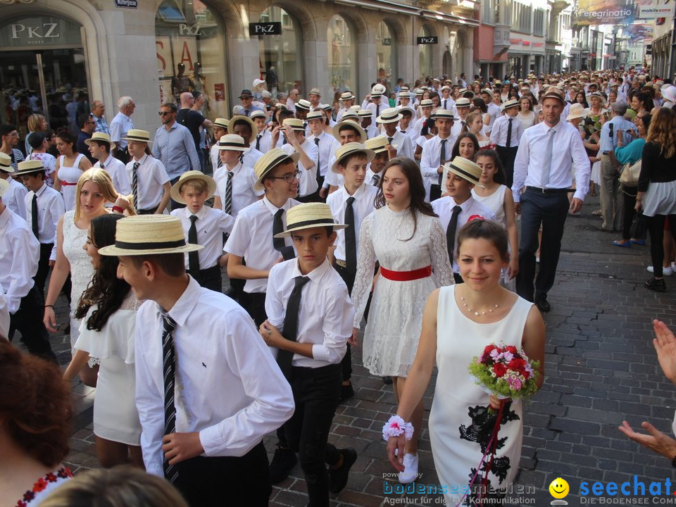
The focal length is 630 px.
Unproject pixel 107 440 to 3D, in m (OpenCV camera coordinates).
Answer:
(-1.28, 1.04, 3.51)

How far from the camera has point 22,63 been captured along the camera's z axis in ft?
52.4

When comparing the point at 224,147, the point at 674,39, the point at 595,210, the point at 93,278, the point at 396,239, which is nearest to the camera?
the point at 93,278

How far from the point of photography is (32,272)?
5.62 meters

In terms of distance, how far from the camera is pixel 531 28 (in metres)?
62.7

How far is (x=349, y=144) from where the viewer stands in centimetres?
622

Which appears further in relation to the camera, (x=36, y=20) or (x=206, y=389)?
(x=36, y=20)

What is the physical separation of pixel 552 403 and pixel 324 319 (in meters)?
2.51

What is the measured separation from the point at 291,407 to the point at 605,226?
990 centimetres

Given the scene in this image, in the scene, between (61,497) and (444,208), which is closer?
(61,497)

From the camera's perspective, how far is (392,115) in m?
9.49

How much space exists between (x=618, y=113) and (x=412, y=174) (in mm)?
7285

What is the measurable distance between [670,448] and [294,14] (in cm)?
2289

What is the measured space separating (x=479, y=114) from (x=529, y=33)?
5679 cm

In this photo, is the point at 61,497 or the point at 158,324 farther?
the point at 158,324

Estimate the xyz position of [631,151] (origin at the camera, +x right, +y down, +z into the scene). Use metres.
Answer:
(4.34, -1.51, 9.41)

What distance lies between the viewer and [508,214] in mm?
6171

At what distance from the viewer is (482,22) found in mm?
46440

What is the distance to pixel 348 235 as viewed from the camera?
5732 millimetres

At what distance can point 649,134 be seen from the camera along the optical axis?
7.72 metres

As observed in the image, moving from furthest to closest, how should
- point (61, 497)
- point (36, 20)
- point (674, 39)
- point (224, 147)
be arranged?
point (674, 39) → point (36, 20) → point (224, 147) → point (61, 497)

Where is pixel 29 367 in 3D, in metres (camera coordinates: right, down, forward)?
(-1.05, 0.39, 2.14)

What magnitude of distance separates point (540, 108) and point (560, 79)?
20.2m
